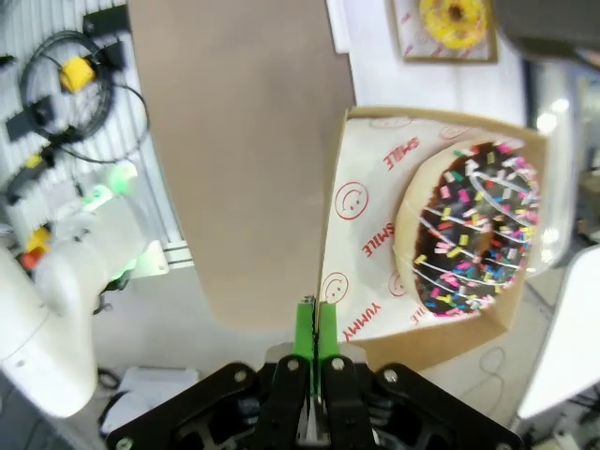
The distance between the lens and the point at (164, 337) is 1.715 m.
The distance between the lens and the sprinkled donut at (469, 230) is 0.162 m.
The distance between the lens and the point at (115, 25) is 0.455 m.
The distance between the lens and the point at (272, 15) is 0.366 m.
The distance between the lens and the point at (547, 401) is 0.795 m.
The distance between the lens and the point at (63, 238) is 0.445 m.
